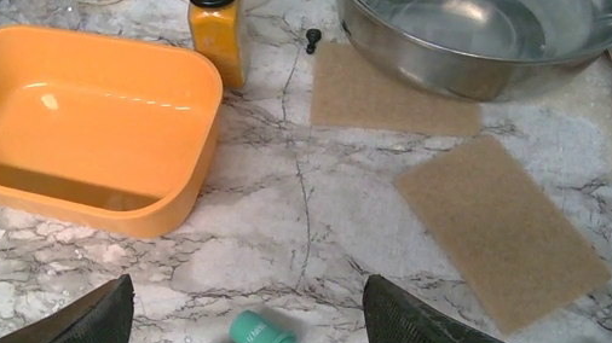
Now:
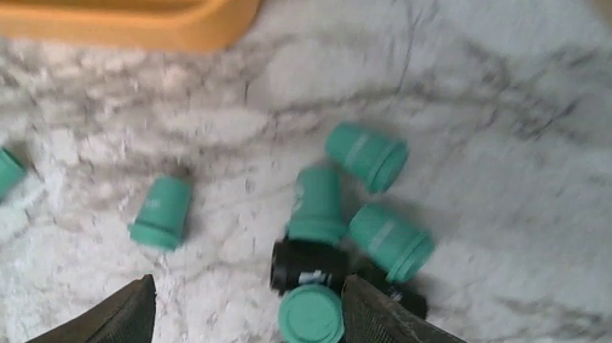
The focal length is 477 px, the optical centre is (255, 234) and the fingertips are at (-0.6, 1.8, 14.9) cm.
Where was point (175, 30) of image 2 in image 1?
[123, 221]
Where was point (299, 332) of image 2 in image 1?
out of view
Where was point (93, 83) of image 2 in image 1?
[43, 248]
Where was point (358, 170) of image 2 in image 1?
out of view
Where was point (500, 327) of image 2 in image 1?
out of view
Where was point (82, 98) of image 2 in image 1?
[30, 259]
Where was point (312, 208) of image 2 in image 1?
out of view
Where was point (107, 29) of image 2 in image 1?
[65, 211]
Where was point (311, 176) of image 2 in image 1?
out of view
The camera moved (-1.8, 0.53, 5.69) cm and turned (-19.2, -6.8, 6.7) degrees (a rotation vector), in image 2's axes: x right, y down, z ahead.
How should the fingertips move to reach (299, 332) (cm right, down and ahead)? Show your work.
Same point in image 1: out of view, so can't triangulate
Depth by eye ~ 25.8 cm
Right of the camera = (x - centre x) * depth / focal length = (299 - 255) * 25.8 / 477 = 2.4 cm
Down from the camera = (y - centre y) * depth / focal length = (332 - 234) * 25.8 / 477 = 5.3 cm
Offset = (right, down, depth) - fingertips = (2.4, 5.3, 25.8) - (-0.6, 1.8, 14.9) = (3.0, 3.5, 10.9) cm
Between the fingers? no
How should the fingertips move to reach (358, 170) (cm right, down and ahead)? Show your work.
Same point in image 1: out of view, so can't triangulate
Depth by eye ~ 27.4 cm
Right of the camera = (x - centre x) * depth / focal length = (358 - 255) * 27.4 / 477 = 5.9 cm
Down from the camera = (y - centre y) * depth / focal length = (170 - 234) * 27.4 / 477 = -3.7 cm
Offset = (right, down, depth) - fingertips = (5.9, -3.7, 27.4) - (-0.6, 1.8, 14.9) = (6.5, -5.5, 12.5) cm
Between the fingers? no
